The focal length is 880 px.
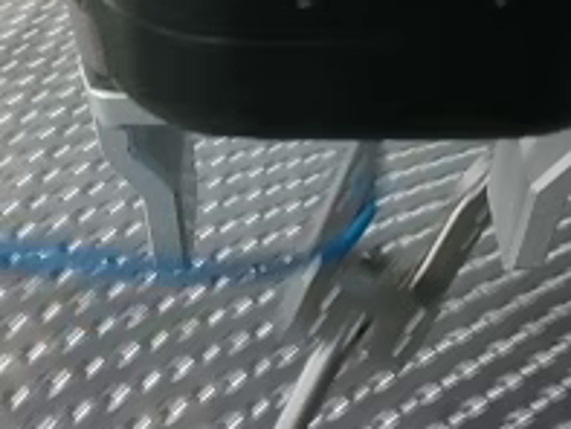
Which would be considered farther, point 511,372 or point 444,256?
point 511,372

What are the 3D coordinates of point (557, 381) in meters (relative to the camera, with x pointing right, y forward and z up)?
(0.119, 0.387, -0.073)

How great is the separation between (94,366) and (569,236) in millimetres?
295

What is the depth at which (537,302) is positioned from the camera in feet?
1.410

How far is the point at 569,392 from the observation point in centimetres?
38.4

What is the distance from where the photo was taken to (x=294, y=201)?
42.7 cm

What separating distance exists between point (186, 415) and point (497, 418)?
0.130 metres

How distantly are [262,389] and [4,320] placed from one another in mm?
95

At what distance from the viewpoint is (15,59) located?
44.6 cm

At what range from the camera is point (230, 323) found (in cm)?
34.5

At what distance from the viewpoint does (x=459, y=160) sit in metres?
0.520

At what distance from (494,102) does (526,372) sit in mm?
321

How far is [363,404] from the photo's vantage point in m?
0.336

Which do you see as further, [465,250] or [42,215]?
[42,215]

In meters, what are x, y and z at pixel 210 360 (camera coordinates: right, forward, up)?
(-0.028, 0.327, -0.054)

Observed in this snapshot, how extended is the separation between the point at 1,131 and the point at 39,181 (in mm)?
36

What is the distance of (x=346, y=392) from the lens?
0.339m

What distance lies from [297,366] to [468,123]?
0.844ft

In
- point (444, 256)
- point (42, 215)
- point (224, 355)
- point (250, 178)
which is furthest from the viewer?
point (250, 178)

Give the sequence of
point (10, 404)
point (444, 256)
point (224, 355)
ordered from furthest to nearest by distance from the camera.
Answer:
1. point (224, 355)
2. point (10, 404)
3. point (444, 256)

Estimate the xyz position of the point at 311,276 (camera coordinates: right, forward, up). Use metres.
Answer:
(0.005, 0.180, -0.013)

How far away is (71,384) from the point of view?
29.6 centimetres

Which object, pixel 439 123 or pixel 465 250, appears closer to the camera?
pixel 439 123
